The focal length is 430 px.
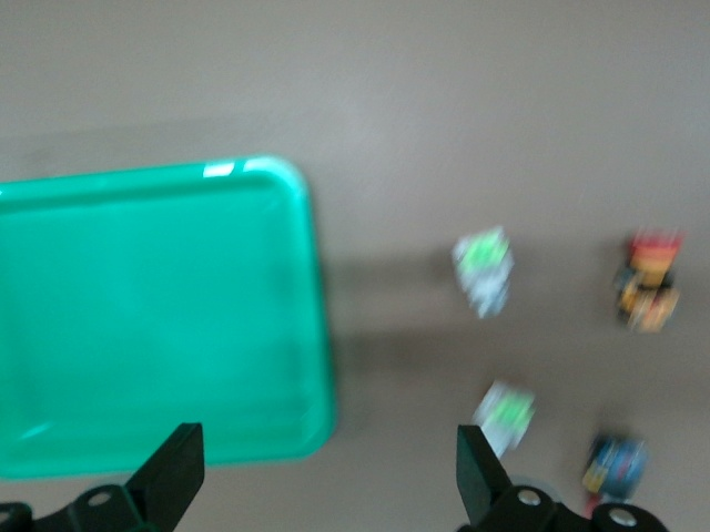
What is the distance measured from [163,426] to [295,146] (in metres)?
0.294

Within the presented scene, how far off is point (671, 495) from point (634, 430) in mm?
84

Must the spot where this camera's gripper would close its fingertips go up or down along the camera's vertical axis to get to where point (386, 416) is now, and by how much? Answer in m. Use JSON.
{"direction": "down", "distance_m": 0.077}

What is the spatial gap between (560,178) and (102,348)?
44.0 centimetres

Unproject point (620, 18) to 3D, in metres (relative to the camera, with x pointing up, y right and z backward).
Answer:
(0.201, 0.209, -0.340)

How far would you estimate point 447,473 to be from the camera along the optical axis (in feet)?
1.386

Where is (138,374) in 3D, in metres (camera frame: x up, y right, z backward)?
(-0.098, -0.208, -0.403)

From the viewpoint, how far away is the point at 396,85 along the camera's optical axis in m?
0.352

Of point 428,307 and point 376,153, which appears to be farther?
point 428,307

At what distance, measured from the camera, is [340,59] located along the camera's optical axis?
349mm

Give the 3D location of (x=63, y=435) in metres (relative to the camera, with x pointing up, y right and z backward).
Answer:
(-0.160, -0.287, -0.415)

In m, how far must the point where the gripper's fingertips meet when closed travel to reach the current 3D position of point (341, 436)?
0.269

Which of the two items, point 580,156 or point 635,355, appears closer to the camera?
point 580,156

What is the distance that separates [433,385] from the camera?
15.91 inches

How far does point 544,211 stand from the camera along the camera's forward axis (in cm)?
37.1

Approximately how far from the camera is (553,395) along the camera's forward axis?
0.405 meters

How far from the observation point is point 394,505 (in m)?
0.430

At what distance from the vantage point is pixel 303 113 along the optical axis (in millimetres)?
357

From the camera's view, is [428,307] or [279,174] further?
[428,307]

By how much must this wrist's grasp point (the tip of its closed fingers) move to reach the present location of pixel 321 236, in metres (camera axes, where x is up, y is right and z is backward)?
(0.092, -0.022, -0.213)

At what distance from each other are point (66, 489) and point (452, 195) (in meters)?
0.478

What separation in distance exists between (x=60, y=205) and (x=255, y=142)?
0.593 ft

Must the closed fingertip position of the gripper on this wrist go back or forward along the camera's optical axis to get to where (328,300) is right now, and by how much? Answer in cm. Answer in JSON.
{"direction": "forward", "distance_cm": 22.3}

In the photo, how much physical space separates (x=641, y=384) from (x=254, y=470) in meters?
0.382

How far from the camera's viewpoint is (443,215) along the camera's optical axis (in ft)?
1.224
